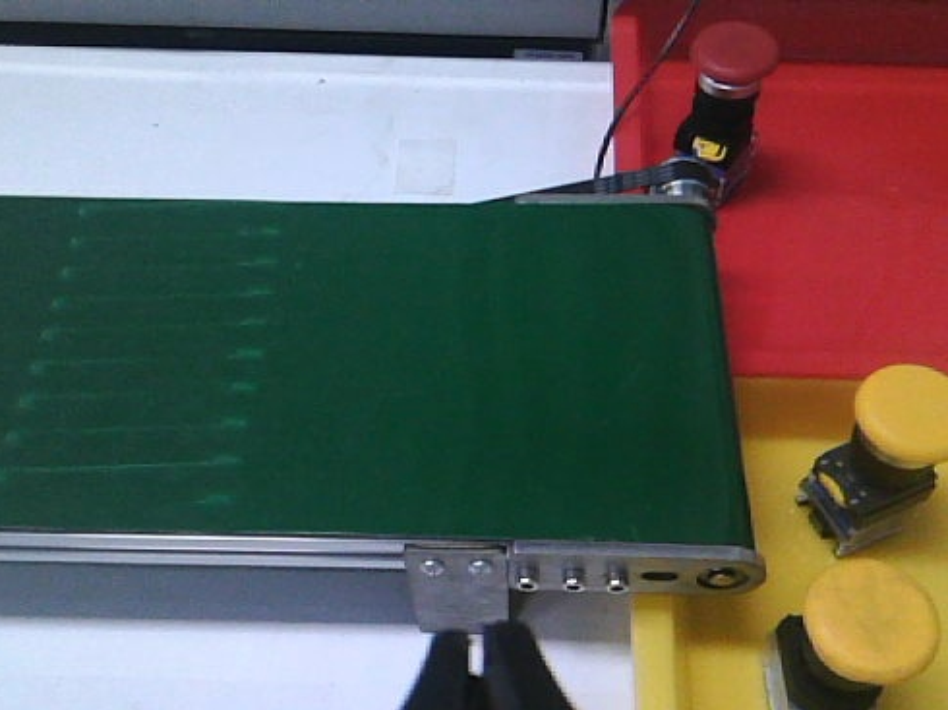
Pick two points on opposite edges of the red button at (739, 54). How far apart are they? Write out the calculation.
True span ≈ 3.7 cm
Edges: (691, 54), (778, 54)
Apparent span = 778 − 691 = 87 px
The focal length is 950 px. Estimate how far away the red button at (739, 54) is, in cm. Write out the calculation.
Depth = focal length × true span / apparent span = 950 × 3.7 / 87 = 40.4 cm
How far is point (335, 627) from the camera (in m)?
0.36
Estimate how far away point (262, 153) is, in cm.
50.1
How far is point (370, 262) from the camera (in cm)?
36.3
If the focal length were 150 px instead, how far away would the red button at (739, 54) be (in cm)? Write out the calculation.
Depth = focal length × true span / apparent span = 150 × 3.7 / 87 = 6.4 cm
